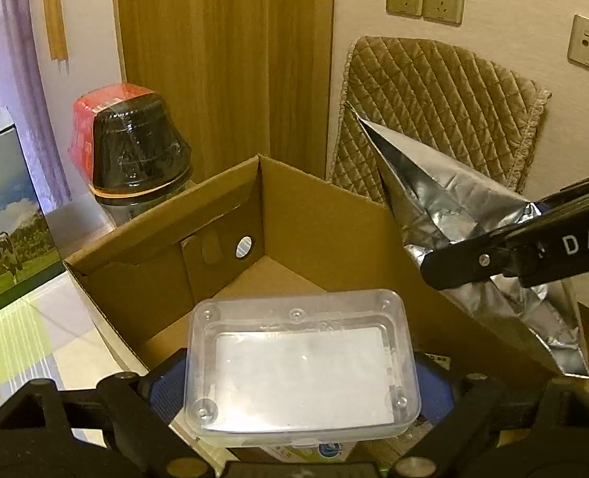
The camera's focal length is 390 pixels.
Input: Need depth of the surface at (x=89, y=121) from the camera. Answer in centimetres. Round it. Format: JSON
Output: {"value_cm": 39}
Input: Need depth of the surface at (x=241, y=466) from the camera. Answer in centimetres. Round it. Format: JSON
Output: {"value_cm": 6}
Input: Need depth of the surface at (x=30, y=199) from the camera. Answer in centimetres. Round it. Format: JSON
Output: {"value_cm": 36}
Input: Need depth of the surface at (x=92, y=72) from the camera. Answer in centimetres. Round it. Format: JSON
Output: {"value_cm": 63}
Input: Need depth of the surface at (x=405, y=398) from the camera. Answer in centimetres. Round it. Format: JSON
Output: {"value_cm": 12}
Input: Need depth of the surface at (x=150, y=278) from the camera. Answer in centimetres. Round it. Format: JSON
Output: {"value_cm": 33}
